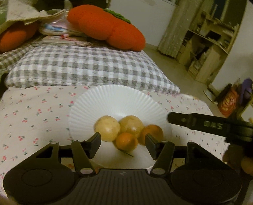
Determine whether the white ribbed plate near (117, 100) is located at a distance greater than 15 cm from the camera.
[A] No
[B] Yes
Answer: B
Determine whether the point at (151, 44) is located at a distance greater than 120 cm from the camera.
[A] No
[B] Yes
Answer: B
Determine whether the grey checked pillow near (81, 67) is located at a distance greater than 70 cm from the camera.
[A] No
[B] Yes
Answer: A
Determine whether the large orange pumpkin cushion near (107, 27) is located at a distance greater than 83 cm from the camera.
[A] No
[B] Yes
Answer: A
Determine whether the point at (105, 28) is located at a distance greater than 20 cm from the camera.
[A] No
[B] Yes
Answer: B
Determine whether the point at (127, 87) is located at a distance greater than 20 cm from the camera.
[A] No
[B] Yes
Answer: B
